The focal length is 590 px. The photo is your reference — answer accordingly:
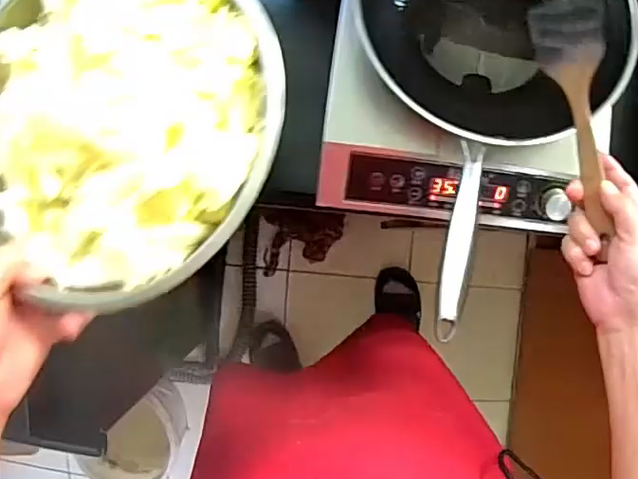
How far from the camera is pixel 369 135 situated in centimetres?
67.1

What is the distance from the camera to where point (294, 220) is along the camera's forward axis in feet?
4.709

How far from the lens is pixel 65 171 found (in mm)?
344

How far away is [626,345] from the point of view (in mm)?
415

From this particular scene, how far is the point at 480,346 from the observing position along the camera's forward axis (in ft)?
4.702

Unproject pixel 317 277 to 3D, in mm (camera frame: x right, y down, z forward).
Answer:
(-5, 92, 1436)

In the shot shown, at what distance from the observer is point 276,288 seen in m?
1.439

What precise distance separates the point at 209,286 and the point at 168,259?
104.7 centimetres

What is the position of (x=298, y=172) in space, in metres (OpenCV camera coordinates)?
(-0.031, -0.100, 0.870)

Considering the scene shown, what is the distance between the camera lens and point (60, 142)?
33.8 cm

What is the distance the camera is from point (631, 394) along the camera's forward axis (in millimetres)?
404

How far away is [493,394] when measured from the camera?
143.5cm

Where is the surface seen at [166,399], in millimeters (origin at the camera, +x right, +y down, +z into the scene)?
(-366, 363, 1297)
